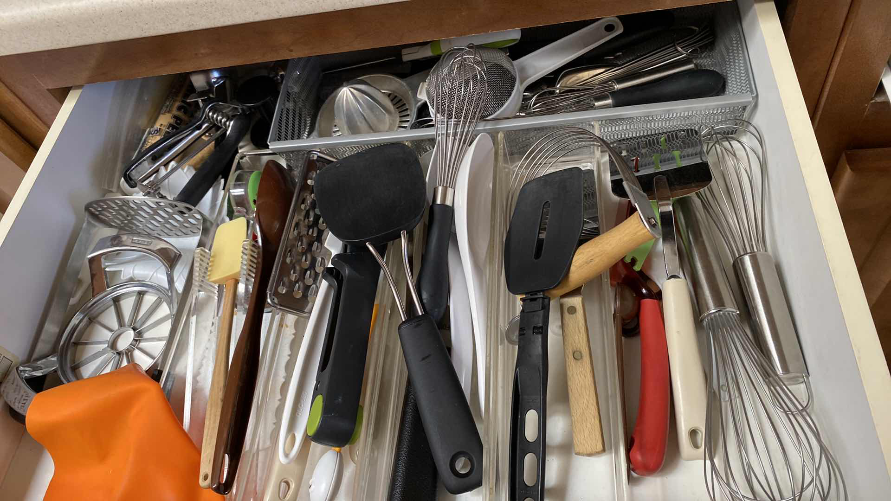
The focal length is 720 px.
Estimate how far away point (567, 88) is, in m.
0.722
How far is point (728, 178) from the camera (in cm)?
63.5
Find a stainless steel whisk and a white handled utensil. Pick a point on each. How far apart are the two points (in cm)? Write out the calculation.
Stainless steel whisk: at (450, 150), depth ≈ 63.5 cm
White handled utensil: at (476, 238), depth ≈ 61.0 cm
Gap across the image ≈ 8.1 cm
Depth gap = 63.5 − 61.0 = 2.5 cm
Total distance = √(gap across the image² + depth gap²) = √(8.1² + 2.5²) = 8.5 cm
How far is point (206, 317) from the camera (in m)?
0.686
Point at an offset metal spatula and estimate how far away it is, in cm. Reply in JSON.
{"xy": [679, 317], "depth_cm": 54.9}
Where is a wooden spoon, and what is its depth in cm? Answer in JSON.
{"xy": [251, 329], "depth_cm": 60.2}
